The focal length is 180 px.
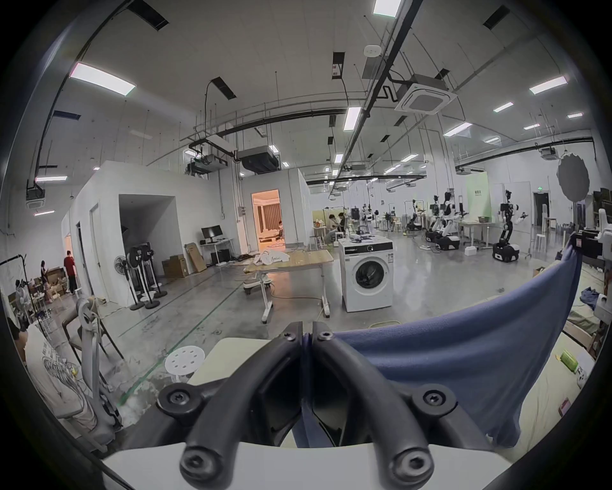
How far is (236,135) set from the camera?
17.380ft

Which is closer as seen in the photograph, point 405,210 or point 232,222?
point 232,222

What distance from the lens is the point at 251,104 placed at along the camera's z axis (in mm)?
4580

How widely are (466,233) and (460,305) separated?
5020mm

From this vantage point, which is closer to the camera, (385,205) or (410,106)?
(410,106)

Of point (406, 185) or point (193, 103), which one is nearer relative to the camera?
point (193, 103)

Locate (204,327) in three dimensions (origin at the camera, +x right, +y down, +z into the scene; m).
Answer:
(-1.314, 1.053, 1.936)

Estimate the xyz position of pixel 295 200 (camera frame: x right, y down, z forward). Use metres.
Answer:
(-0.394, -1.669, 6.616)

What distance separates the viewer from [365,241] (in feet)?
6.58

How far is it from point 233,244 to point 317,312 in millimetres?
4995

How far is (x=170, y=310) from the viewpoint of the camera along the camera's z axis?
234.0cm

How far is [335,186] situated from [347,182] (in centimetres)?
55.8

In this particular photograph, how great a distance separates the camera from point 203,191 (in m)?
5.36

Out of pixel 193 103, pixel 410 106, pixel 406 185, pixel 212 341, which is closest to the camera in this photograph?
pixel 212 341

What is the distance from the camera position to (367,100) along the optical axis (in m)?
3.15

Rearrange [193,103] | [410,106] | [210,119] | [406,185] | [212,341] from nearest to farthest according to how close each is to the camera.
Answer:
1. [212,341]
2. [410,106]
3. [193,103]
4. [210,119]
5. [406,185]

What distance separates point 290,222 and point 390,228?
14.986 ft

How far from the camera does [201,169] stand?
5.07m

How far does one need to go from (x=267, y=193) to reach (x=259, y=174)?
81.3cm

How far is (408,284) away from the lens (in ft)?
8.38

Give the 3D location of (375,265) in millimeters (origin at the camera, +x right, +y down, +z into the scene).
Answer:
(831, 242, 2061)

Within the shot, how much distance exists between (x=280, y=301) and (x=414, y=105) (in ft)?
14.24

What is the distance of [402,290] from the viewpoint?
7.894 feet
